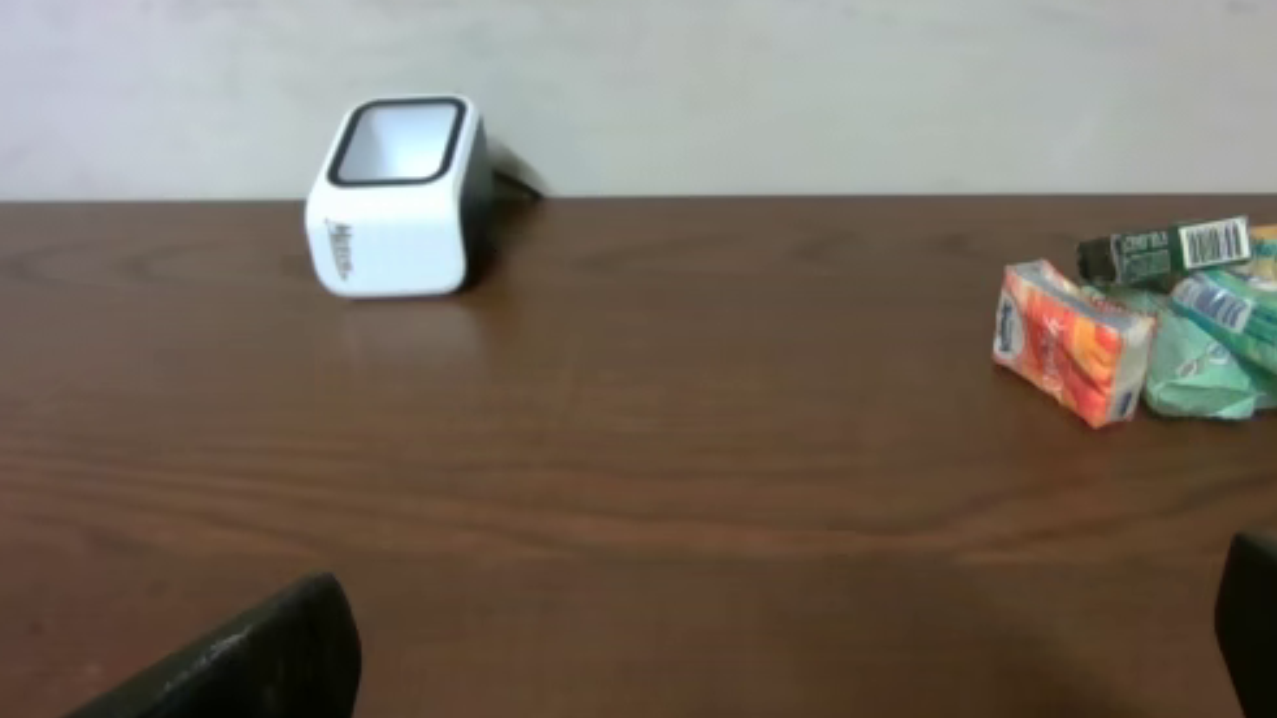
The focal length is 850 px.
is a 10 cm opening between the fingers too small for the orange packet located at [1070, 339]?
no
To place the orange packet located at [1070, 339] at the horizontal centre of the image, should we move it left or right?
left
Hey, how would you shift the orange packet located at [1070, 339] so it ends up where the pale green packet located at [1202, 383] is? Use the camera's left/right, up/down and forward/back. In cm, please.
right 5.9, then down 1.9, then forward 0.0
